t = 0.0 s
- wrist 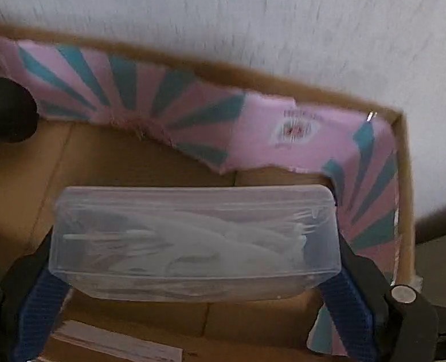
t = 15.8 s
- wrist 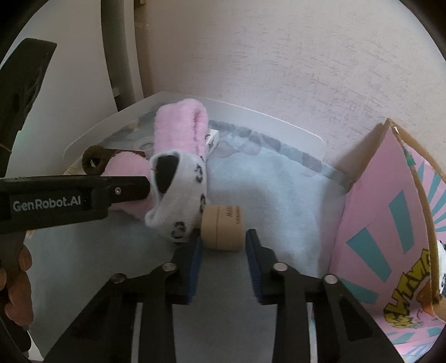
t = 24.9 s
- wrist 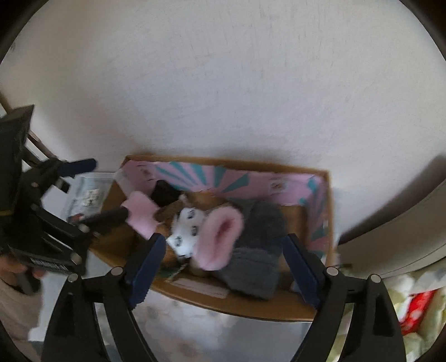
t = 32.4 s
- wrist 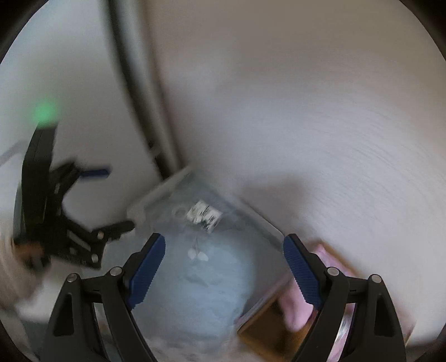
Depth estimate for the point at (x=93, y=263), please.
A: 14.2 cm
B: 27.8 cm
A
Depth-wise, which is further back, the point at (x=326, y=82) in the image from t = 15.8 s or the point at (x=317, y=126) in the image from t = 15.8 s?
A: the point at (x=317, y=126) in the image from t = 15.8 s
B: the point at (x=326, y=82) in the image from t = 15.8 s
A
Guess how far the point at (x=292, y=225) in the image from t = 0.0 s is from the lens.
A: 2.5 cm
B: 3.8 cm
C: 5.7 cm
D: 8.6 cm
D
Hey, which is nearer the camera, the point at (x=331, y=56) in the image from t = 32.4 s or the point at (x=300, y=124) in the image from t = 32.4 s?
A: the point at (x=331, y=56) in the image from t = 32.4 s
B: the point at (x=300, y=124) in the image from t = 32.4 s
A
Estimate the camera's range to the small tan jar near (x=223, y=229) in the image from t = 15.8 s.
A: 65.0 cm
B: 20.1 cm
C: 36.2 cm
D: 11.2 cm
D
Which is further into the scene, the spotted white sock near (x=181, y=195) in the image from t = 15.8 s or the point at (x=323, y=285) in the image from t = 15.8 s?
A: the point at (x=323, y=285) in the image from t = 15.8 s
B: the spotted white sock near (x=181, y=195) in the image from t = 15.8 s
B
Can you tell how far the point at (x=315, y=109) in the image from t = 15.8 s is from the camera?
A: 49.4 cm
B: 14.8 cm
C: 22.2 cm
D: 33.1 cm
B
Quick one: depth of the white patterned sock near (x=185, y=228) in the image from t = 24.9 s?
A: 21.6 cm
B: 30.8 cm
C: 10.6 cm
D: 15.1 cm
A
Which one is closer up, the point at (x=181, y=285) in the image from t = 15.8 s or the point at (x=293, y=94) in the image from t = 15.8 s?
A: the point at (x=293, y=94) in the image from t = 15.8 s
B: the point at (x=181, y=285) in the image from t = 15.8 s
B
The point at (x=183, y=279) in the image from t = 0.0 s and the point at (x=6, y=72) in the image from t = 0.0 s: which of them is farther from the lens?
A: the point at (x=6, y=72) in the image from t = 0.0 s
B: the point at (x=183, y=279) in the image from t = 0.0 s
A
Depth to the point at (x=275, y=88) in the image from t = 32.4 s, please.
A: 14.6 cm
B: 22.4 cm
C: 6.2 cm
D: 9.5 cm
A
